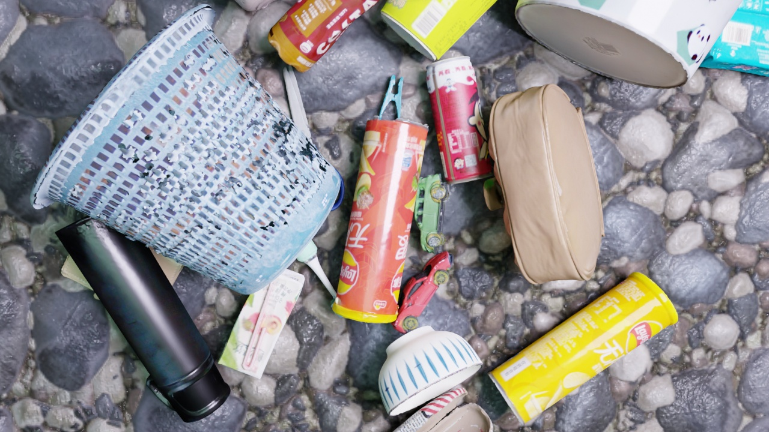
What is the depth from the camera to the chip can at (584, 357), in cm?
63.5
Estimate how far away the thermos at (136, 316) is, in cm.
58.7
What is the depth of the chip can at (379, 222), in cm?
60.2
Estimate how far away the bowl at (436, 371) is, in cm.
61.2
